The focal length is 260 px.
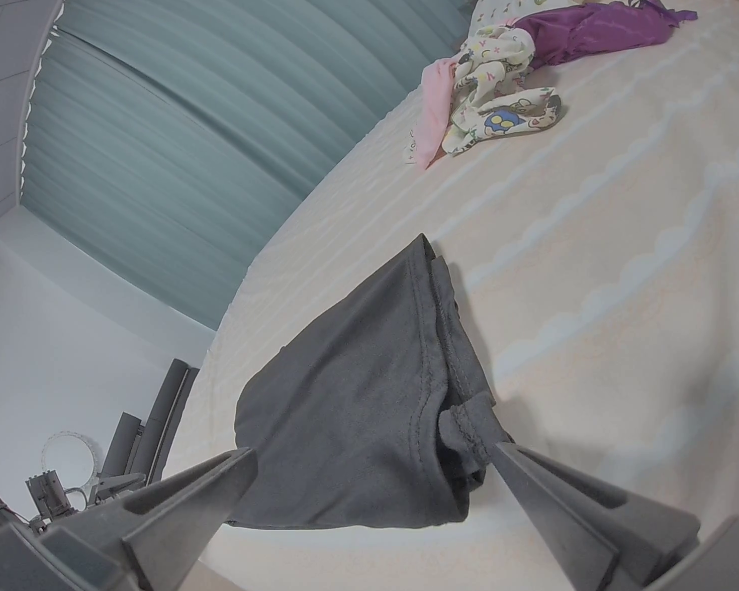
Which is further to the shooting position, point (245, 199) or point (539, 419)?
point (245, 199)

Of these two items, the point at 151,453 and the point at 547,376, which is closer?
the point at 547,376

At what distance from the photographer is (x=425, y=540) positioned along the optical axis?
0.330 ft

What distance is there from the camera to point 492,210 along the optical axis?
0.700ft

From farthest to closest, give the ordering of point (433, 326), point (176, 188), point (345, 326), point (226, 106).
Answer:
point (176, 188), point (226, 106), point (345, 326), point (433, 326)

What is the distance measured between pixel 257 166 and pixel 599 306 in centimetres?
179.5

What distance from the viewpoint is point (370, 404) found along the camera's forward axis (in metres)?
0.160

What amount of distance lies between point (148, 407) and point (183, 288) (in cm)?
108.1

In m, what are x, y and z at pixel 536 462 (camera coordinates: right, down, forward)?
(0.055, 0.053, 0.066)

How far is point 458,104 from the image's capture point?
11.71 inches

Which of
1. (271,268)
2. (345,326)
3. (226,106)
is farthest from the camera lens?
(226,106)

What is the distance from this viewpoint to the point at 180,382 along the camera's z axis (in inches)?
74.83

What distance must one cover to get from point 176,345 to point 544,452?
2.707 m

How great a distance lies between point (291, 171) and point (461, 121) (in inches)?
57.82

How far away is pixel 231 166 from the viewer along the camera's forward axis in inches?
57.31

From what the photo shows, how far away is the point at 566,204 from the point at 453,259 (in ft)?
0.327

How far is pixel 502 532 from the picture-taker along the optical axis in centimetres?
8.1

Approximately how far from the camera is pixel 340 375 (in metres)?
0.196

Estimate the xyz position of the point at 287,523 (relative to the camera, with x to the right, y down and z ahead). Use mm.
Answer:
(-67, 182, 157)

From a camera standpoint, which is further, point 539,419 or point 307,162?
point 307,162

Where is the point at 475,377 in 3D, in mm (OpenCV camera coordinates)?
(59, 44, 134)

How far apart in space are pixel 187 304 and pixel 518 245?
2.700 metres

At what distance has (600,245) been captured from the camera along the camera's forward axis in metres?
0.125
